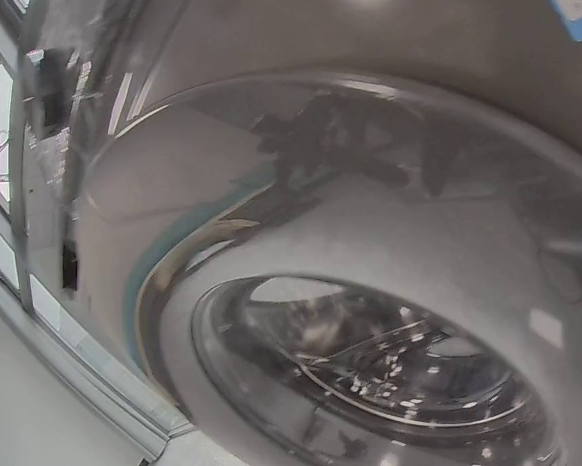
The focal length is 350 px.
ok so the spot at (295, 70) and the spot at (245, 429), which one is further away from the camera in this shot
the spot at (245, 429)
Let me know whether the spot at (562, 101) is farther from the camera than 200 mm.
nope
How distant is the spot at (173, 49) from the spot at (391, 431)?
roughly 400 mm
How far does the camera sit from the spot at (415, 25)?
roughly 116 mm
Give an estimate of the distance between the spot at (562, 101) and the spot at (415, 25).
roughly 57 mm
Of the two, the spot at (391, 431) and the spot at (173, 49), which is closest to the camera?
the spot at (173, 49)
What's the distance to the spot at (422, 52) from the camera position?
roughly 119 mm
